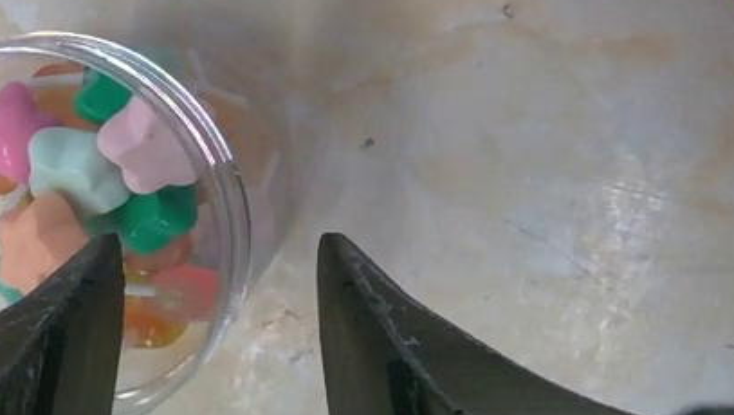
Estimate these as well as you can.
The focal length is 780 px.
| estimated depth of the counter at (487, 62) | 0.20 m |
| point (574, 349) distance from lens | 0.21 m |
| Distance (point (478, 255), point (668, 237)) | 0.04 m |
| farther from viewpoint point (332, 208) vs point (193, 166) | point (332, 208) |
